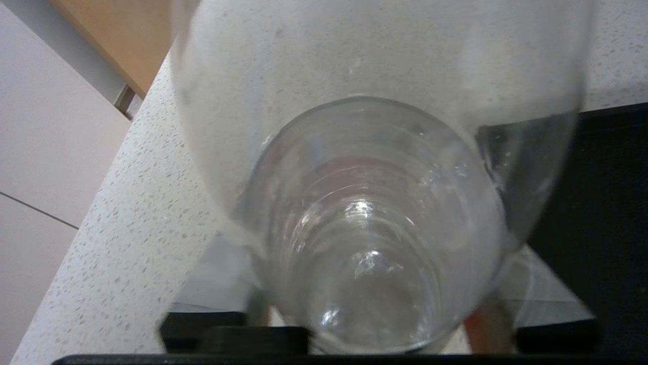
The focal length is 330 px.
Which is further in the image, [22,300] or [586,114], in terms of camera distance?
[22,300]

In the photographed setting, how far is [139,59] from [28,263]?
1.203 meters

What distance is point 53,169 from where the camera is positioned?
1.242 m

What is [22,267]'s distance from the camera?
3.678 ft

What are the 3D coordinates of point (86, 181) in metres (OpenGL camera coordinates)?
(-1.003, 0.019, -1.364)

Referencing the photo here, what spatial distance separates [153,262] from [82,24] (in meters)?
1.779

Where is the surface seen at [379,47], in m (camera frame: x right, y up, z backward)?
(0.051, 0.129, -0.306)

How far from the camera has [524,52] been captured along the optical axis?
0.907ft

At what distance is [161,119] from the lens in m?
0.354

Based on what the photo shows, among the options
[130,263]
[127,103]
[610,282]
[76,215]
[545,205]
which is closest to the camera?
[610,282]

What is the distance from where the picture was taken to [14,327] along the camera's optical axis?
108.8 cm

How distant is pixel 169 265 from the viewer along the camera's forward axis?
24.9 centimetres

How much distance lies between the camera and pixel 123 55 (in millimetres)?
1724

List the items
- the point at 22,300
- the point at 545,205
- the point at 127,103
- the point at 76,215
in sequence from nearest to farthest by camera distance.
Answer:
1. the point at 545,205
2. the point at 22,300
3. the point at 76,215
4. the point at 127,103

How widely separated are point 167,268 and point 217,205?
0.060 metres

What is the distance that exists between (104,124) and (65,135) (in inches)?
7.56

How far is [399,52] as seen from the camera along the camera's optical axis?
0.990ft

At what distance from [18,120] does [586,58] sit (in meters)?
1.562

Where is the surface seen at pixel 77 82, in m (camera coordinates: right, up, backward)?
(-1.034, 0.429, -1.356)

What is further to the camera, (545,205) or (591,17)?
(591,17)

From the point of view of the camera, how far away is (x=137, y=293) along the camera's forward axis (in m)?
0.241

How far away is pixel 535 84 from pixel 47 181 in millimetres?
1542

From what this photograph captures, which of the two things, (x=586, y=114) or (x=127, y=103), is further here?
(x=127, y=103)
